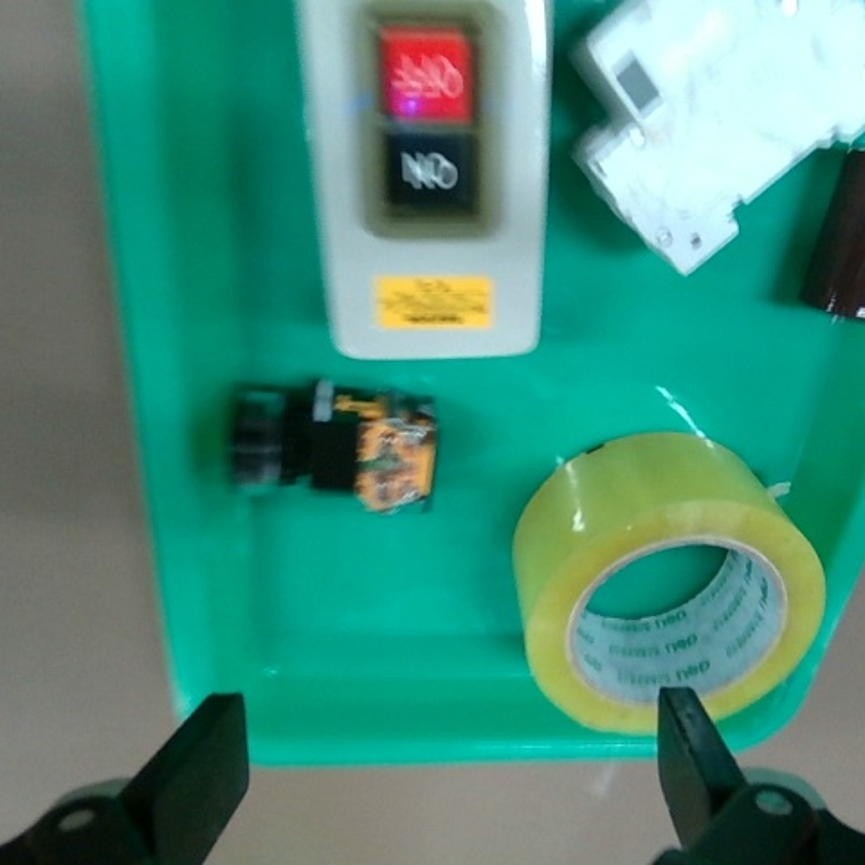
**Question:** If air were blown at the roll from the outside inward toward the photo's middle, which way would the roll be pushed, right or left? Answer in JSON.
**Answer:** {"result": "left"}

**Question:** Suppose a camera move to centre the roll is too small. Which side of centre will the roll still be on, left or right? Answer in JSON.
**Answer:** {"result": "right"}

